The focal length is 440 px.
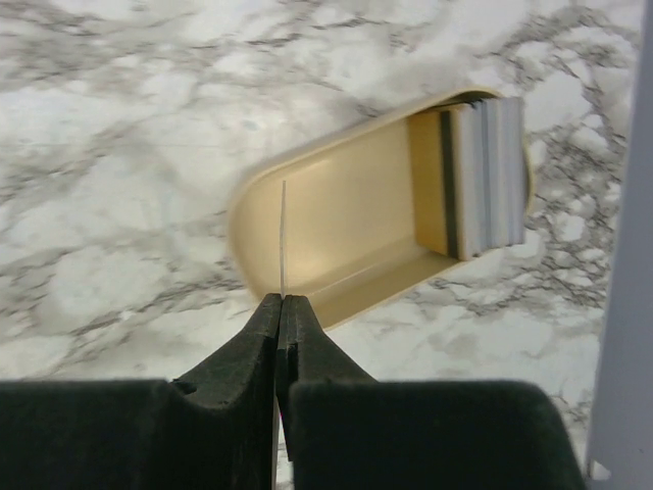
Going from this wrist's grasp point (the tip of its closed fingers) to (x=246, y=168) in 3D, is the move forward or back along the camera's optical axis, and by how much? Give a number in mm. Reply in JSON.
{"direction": "forward", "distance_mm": 123}

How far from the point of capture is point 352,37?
27.3 cm

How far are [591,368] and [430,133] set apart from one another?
271mm

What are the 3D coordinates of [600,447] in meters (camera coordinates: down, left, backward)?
(0.197, -0.266, -0.436)

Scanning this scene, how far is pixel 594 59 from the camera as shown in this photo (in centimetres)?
32.6

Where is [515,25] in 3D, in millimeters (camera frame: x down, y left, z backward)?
(-148, -127, -303)

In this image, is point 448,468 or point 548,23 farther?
point 548,23

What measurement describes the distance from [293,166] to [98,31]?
0.131 meters

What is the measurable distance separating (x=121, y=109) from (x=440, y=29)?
0.204 m

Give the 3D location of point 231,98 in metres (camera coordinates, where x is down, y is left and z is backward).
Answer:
(-0.087, 0.057, -0.261)

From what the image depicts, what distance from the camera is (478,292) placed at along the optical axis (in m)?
0.341

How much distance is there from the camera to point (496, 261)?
0.340 meters

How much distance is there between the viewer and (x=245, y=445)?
1.94 inches

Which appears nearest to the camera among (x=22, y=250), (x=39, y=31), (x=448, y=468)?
(x=448, y=468)

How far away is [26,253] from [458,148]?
255mm

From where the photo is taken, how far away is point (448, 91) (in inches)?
11.55

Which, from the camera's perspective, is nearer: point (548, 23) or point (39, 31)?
point (39, 31)

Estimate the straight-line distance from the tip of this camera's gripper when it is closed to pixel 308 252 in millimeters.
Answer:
146

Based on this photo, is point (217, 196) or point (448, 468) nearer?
point (448, 468)

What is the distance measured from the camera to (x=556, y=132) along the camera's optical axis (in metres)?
0.330

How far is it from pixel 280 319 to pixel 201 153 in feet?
0.573

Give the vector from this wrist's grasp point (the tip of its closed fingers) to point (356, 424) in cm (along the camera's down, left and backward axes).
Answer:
(-0.6, -1.6, 11.7)

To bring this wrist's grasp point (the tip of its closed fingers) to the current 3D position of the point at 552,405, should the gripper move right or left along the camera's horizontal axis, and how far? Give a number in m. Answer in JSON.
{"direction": "right", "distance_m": 0.031}

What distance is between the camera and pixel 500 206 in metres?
0.261

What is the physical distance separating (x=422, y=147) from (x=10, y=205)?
244 millimetres

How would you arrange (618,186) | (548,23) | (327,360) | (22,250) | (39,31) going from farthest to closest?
(618,186)
(548,23)
(22,250)
(39,31)
(327,360)

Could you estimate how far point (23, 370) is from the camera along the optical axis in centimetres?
25.9
